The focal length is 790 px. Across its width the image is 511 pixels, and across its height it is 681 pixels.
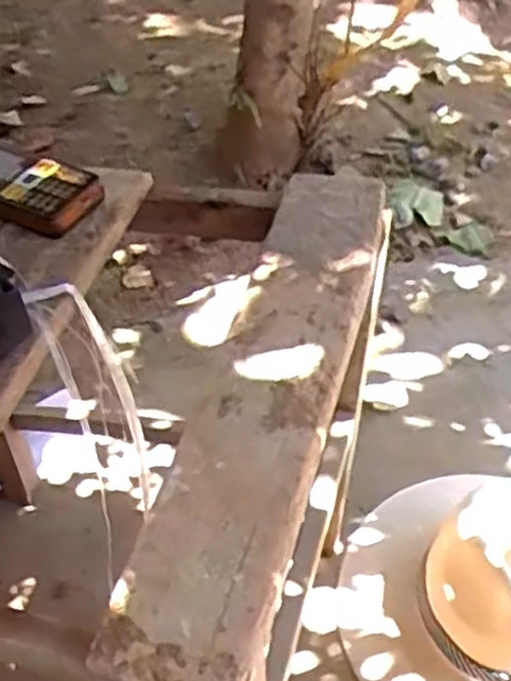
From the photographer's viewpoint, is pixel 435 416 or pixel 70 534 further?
pixel 435 416

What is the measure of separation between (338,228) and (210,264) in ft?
2.263

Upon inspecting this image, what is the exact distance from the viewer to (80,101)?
1.494 metres

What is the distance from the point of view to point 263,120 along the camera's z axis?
131.3cm

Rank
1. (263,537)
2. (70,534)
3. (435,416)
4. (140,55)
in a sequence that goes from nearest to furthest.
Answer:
1. (263,537)
2. (70,534)
3. (435,416)
4. (140,55)

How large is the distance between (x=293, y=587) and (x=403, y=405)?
50.1 cm

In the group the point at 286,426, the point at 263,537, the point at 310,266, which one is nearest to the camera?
the point at 263,537

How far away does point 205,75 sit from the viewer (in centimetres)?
160.5

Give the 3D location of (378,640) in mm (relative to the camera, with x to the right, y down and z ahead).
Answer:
(129, 312, 782)

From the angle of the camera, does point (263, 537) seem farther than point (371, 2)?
No

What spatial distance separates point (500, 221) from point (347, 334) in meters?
0.944

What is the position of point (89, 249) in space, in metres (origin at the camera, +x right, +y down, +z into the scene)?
(-0.114, -0.058, 0.566)

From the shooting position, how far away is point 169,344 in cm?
111.3

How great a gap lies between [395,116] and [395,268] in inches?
15.34

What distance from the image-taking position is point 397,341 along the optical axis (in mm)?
1127

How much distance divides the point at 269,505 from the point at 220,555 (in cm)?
3.8

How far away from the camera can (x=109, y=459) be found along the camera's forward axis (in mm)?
977

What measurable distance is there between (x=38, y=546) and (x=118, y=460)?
143mm

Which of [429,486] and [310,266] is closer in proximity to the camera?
[310,266]

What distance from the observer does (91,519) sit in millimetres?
926

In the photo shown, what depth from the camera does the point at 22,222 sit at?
0.570 metres

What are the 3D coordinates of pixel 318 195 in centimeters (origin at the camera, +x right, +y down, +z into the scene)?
(4.3, -9.6, 58.5)

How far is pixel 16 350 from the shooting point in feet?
1.571
